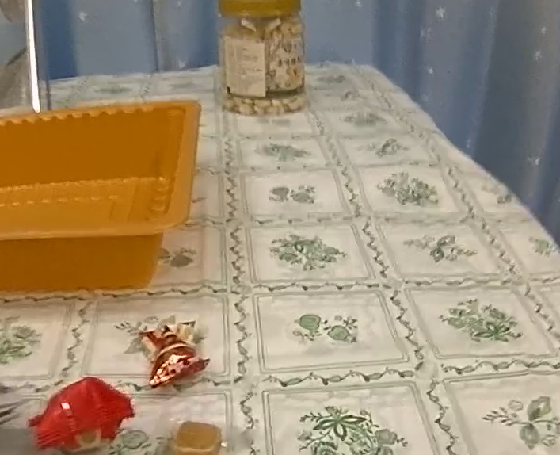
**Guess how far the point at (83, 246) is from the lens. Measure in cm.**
Estimated at 35.1 cm.

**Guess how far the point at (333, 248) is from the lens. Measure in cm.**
Estimated at 43.8 cm.

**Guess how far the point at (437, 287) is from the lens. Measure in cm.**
Estimated at 39.7 cm.

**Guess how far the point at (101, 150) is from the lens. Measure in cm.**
Estimated at 51.2 cm.

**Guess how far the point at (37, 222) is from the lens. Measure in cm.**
Estimated at 46.3 cm.

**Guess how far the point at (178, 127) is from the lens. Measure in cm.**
Estimated at 50.4 cm.

